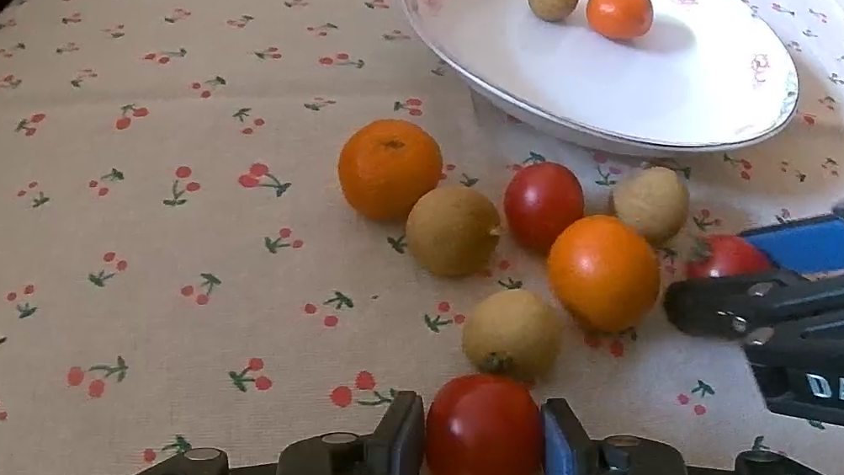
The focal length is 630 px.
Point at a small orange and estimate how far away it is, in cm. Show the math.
Position in the image: (387, 160)
Endpoints: (351, 204), (423, 130)
Span in the image = √((423 − 351)² + (204 − 130)²) = 103 px
Actual span ≈ 3.3 cm
Depth = focal length × actual span ÷ span in the image = 630 × 3.3 ÷ 103 = 20.2 cm
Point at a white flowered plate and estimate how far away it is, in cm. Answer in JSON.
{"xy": [709, 80], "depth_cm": 28.6}
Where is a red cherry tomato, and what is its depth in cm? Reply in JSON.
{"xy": [733, 255], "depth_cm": 19.6}
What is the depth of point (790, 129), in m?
0.289
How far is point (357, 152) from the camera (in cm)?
19.5
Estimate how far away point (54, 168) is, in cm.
19.4
